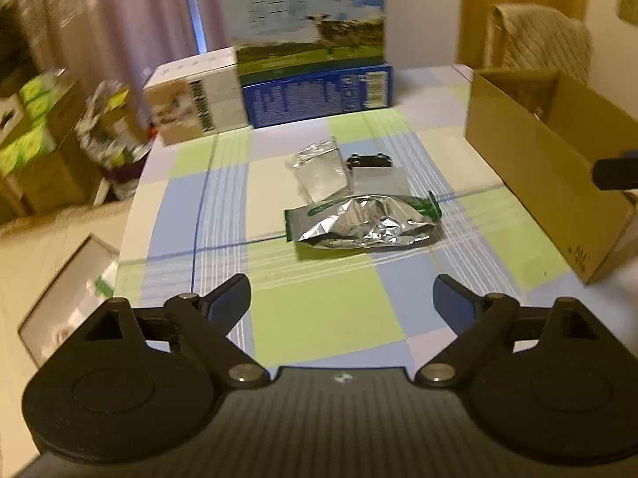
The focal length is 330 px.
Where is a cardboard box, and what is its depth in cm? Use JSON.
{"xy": [194, 95], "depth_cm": 53.1}
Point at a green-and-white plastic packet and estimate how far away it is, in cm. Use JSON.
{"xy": [370, 220], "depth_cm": 37.9}
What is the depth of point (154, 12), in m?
1.16
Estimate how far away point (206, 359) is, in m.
0.06
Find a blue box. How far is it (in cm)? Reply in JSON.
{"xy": [323, 93], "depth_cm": 58.3}
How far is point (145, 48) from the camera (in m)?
1.26
